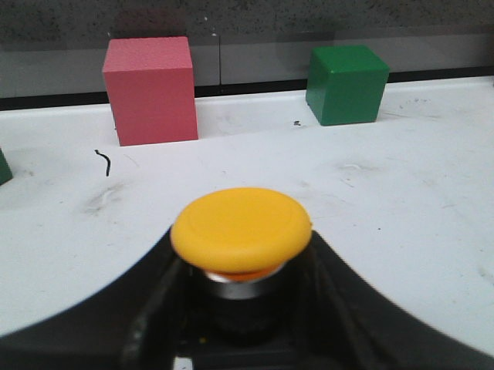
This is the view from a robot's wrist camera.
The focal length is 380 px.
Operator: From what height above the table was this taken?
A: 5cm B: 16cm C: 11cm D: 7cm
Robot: B
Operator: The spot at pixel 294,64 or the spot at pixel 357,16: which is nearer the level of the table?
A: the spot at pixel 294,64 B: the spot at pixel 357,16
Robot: A
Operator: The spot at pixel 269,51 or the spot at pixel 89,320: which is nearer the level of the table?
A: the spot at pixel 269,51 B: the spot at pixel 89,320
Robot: A
